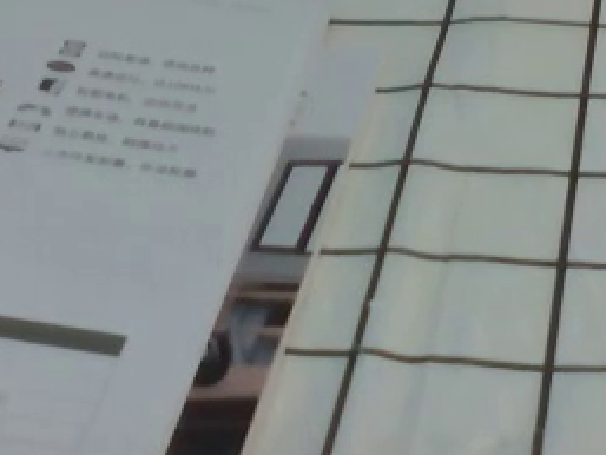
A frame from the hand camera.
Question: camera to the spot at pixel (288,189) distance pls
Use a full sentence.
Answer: From where the picture was taken, the spot at pixel (288,189) is about 0.414 m away.

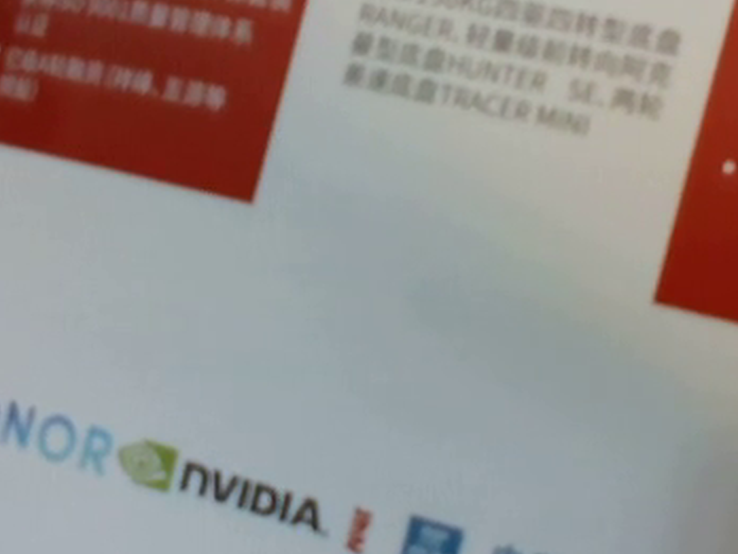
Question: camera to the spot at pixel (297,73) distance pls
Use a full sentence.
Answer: From where the picture was taken, the spot at pixel (297,73) is about 0.147 m away.

